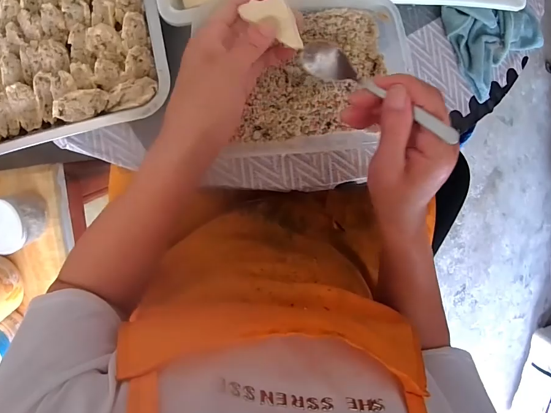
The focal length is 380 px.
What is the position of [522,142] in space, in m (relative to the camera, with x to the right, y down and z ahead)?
(0.918, -0.221, 1.150)

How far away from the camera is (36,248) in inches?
20.60

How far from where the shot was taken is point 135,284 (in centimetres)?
31.7

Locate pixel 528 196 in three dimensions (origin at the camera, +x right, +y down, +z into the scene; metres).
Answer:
(0.995, -0.031, 1.217)

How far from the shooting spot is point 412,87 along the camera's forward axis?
0.236 meters

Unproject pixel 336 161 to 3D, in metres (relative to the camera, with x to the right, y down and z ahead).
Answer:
(0.071, -0.052, 0.431)

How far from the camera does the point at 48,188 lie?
1.679 feet

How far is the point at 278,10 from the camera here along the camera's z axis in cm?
25.2

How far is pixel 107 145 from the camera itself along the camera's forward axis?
0.387 meters

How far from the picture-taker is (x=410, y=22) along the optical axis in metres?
0.399

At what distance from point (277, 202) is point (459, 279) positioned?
103.1cm

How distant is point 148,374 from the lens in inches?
7.88

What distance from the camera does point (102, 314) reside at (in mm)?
286
